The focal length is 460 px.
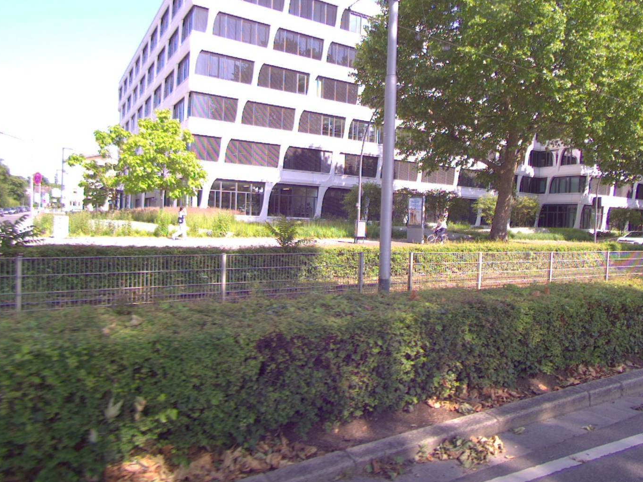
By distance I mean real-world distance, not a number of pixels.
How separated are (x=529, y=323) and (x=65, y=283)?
7890 mm

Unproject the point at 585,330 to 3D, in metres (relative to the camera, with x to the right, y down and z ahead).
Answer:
(2.73, 0.89, 4.83)

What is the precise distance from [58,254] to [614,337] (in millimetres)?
8776

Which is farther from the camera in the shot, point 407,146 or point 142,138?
point 407,146

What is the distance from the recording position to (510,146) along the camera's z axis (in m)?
30.3

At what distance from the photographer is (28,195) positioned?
3023 cm

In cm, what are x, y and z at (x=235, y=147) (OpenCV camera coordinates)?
(-779, -818, 4182)

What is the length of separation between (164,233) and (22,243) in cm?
1637

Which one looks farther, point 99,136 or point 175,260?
point 99,136

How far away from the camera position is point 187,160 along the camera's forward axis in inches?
1093

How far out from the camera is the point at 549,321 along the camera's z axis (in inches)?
177

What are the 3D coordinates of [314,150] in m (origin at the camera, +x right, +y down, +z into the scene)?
(-0.73, -8.69, 46.07)

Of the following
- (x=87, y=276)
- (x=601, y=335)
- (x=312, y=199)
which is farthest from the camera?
(x=312, y=199)

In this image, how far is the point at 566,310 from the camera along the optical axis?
180 inches

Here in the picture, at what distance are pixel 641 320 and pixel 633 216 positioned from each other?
195 ft

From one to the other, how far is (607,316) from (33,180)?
23.6 m

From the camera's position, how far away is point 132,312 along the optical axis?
697 centimetres

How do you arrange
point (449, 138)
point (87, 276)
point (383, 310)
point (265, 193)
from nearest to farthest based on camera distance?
point (383, 310), point (87, 276), point (449, 138), point (265, 193)

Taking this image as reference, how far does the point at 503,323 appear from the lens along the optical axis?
13.6ft

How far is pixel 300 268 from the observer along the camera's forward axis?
1115 cm

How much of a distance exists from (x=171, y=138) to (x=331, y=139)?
21757 mm

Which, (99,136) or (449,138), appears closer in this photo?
(99,136)

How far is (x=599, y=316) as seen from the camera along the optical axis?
493 centimetres
